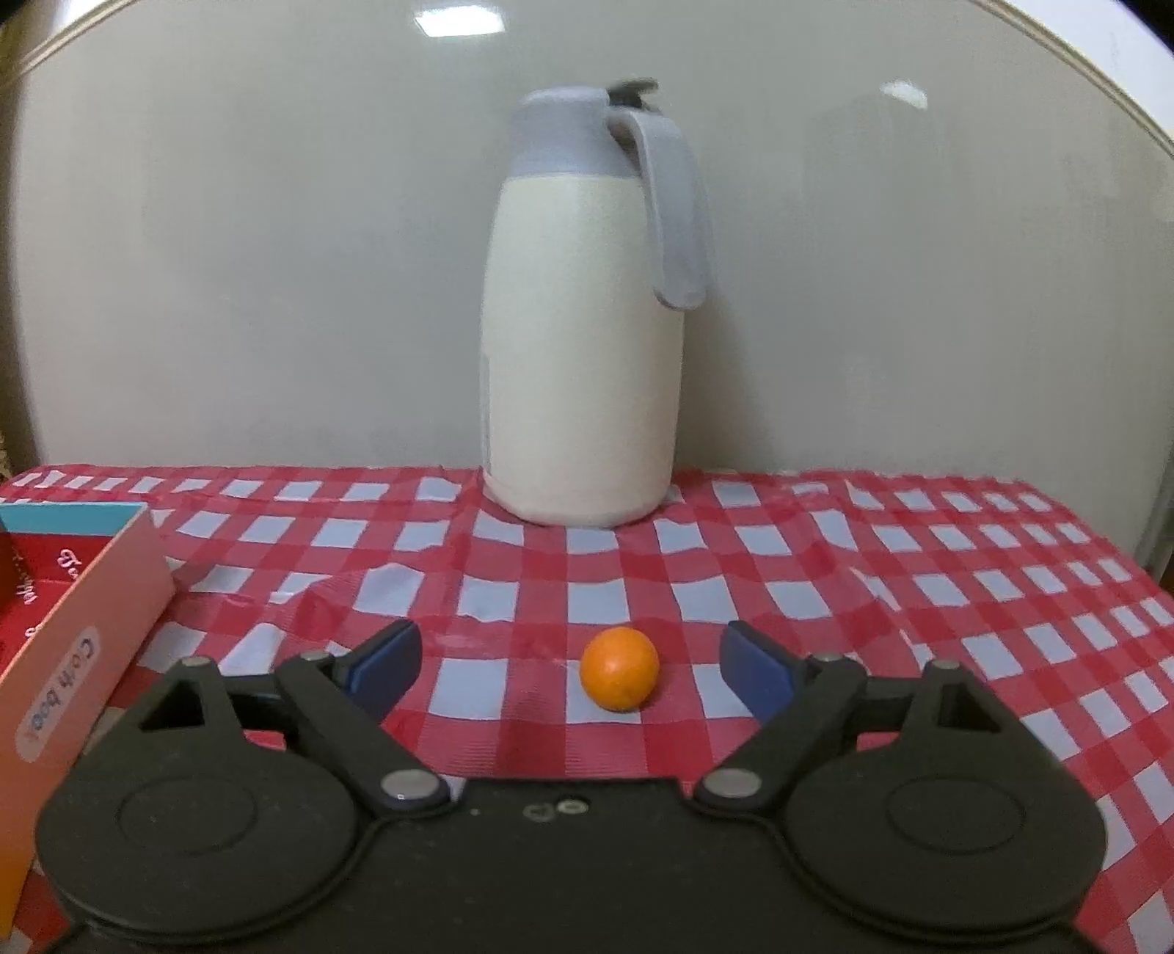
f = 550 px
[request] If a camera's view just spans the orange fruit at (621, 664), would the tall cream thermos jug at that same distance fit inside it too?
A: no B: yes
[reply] A
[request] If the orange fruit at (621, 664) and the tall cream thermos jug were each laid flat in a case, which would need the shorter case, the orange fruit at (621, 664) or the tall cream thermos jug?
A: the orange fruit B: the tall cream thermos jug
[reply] A
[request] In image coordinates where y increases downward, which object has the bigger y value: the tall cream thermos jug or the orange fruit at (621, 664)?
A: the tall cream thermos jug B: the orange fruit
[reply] B
